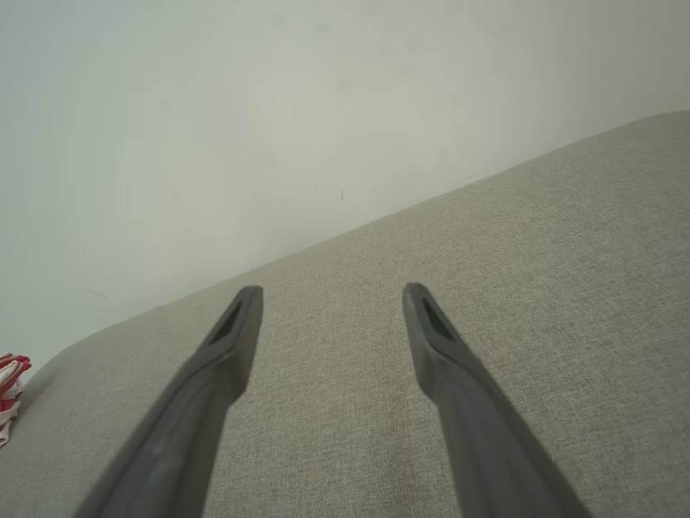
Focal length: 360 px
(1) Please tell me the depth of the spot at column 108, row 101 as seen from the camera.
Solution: 53.6 centimetres
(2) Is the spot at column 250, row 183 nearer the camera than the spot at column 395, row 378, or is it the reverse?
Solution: the spot at column 395, row 378
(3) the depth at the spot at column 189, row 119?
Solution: 54.2 centimetres
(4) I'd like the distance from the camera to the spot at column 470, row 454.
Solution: 6.7 centimetres
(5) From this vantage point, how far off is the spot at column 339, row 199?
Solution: 59.4 centimetres
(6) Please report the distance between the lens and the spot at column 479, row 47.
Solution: 47.4 centimetres
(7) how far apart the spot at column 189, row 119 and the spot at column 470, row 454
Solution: 60.2 centimetres
